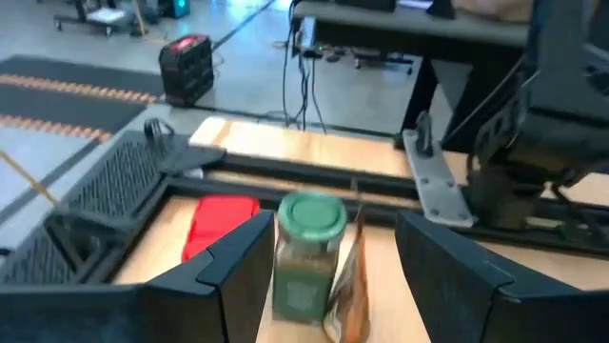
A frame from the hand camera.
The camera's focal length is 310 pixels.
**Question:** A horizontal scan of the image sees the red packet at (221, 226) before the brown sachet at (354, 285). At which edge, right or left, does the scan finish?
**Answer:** right

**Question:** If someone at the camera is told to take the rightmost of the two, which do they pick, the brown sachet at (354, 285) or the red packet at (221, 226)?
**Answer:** the brown sachet

